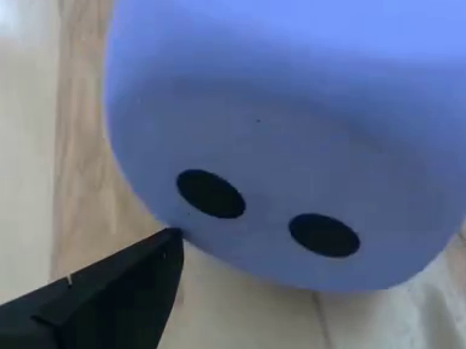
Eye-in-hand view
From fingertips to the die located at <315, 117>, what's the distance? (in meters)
0.055 meters
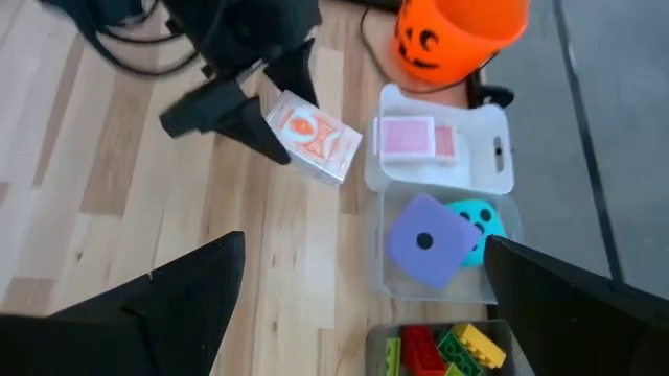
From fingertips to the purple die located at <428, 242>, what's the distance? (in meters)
0.260 meters
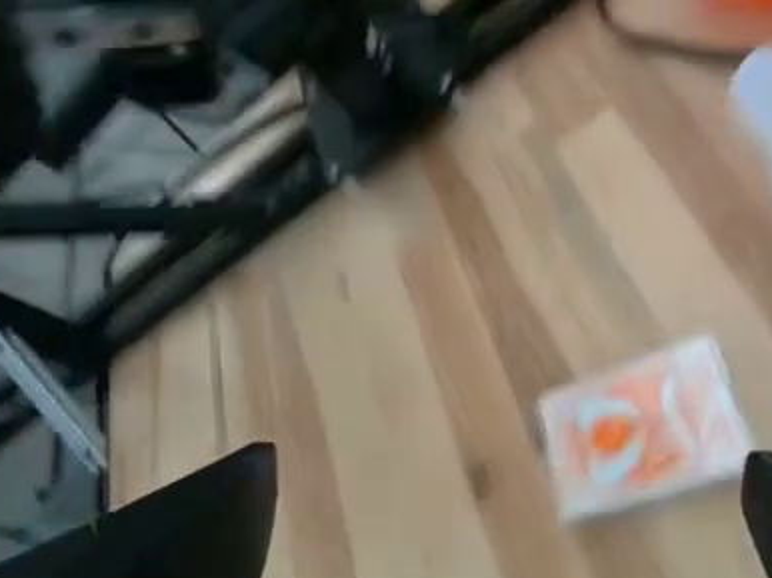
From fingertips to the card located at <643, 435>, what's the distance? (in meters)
0.213 meters
